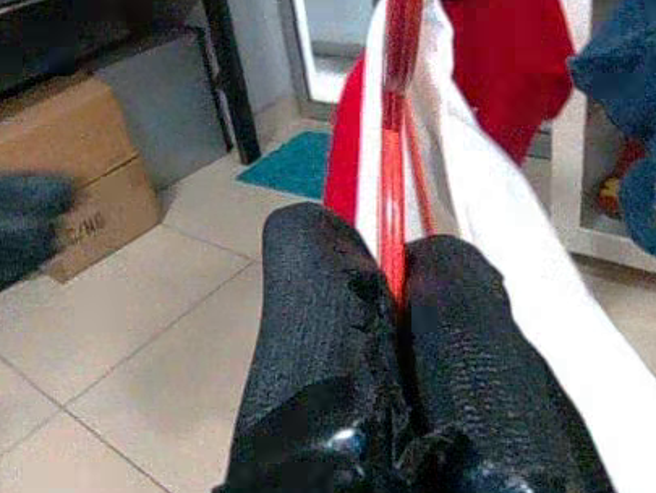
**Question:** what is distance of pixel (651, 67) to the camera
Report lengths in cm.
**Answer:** Estimated at 66.1 cm.

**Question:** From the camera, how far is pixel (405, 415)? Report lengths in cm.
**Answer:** I'd say 6.5 cm.

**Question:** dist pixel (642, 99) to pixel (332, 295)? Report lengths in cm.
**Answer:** Roughly 72.9 cm in a straight line.

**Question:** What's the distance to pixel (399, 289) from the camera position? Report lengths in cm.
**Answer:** About 8.6 cm.

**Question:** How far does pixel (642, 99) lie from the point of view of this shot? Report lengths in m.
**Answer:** Around 0.695 m.

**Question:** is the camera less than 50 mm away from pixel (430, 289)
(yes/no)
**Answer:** No

